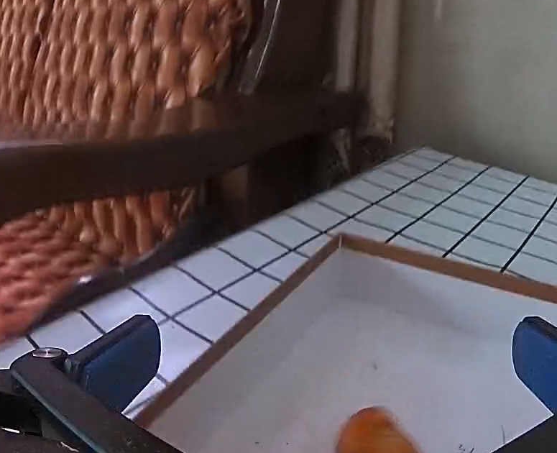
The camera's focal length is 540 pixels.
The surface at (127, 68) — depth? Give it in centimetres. 66.9 centimetres from the camera.
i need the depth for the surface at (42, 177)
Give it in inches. 13.5 inches or so.
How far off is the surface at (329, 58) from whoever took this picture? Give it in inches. Approximately 26.1 inches.
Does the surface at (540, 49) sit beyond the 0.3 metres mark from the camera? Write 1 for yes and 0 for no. 1
